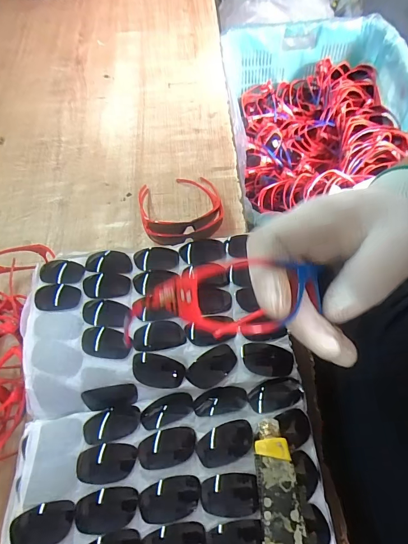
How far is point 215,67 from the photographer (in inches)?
33.23

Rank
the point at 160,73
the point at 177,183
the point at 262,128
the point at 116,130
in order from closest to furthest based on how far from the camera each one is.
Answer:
1. the point at 177,183
2. the point at 116,130
3. the point at 160,73
4. the point at 262,128

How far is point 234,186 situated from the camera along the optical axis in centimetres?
64.5

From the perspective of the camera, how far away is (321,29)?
1028 millimetres

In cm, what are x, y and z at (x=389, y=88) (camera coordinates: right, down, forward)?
(48.4, -47.8, 92.8)

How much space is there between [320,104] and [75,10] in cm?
72.1

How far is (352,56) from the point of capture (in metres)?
1.06

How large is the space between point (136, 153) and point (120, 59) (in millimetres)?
336

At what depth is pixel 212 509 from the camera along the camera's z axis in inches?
12.67

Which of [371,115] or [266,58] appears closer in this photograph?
[371,115]

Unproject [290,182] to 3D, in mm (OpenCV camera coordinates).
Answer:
(195, -201, 795)

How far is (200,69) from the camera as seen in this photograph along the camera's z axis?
2.786 ft

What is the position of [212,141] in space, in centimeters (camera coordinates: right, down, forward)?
(1.8, -25.8, 71.0)

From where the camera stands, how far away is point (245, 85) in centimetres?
120.2

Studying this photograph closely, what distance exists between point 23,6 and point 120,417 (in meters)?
1.12

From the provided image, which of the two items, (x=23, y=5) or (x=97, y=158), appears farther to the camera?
(x=23, y=5)

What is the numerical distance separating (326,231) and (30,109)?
79.7 cm

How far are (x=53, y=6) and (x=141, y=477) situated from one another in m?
1.17

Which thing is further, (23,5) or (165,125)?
(23,5)

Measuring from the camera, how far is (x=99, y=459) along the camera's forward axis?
350 millimetres

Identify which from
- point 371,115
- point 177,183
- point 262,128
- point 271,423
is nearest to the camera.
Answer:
point 271,423

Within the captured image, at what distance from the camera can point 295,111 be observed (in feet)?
3.46

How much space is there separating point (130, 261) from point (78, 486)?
0.25m
